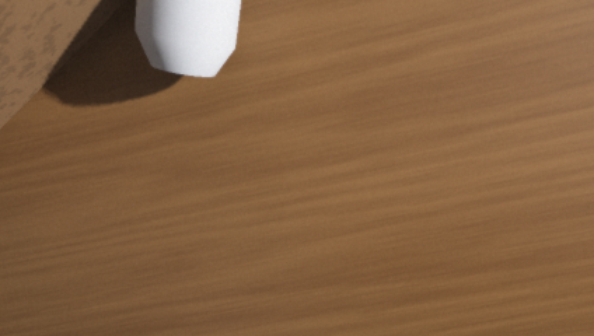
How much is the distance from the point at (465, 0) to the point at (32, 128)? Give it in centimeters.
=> Approximately 11.5 cm
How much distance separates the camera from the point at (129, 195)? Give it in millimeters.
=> Approximately 149 mm
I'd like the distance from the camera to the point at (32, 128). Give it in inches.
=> Approximately 5.8 in
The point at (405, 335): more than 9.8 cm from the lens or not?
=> Yes
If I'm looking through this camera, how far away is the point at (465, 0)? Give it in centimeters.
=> Approximately 12.6 cm
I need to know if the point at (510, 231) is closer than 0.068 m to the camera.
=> No
